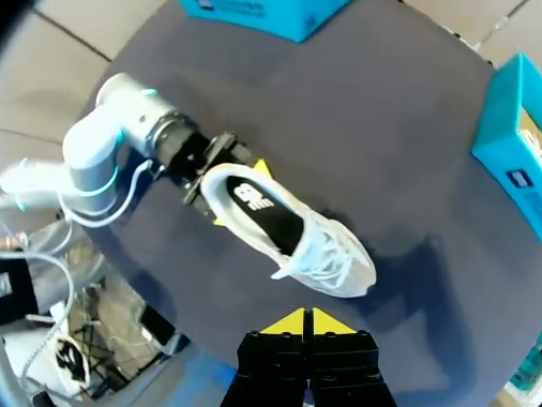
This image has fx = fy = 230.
How far is it from the spot at pixel [131, 235] over to the shoe at [289, 225]? Round it. Spell it out. thirty-six centimetres
How far is it from the spot at pixel [245, 179] over to the spot at pixel [290, 179]? Round it. Spell it out. eight centimetres
How far is it from the spot at pixel [207, 46] over to the spot at pixel [356, 222]? Round it. Spell it out. fifty-one centimetres
